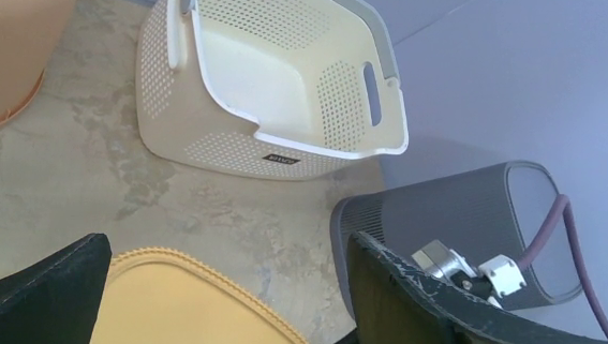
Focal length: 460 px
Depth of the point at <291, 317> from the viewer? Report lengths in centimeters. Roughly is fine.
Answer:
The point at <291, 317> sits about 72 centimeters away.
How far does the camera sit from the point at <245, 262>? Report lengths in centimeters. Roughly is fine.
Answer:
About 68 centimeters.
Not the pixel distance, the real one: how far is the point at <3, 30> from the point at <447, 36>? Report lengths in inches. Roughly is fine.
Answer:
It's about 33 inches.
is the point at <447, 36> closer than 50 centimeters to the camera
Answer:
nope
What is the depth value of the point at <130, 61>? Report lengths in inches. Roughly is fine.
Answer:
Maybe 25 inches.
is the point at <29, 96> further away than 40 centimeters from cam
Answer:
yep
